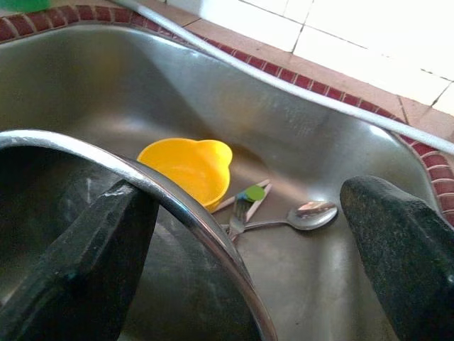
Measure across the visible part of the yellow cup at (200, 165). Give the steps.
True size: about 9.2 cm
Opposite edges: (162, 139), (229, 185)
Apparent size = sqrt((229 - 162)^2 + (185 - 139)^2) = 81 px
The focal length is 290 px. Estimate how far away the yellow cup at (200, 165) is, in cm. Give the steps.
Depth = focal length * true size / apparent size = 290 * 9.2 / 81 = 32.9 cm
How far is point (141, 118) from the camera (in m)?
0.38
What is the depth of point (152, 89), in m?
0.35
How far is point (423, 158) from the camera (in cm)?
26.8
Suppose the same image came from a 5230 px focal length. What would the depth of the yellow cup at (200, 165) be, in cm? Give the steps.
Depth = focal length * true size / apparent size = 5230 * 9.2 / 81 = 594.0 cm
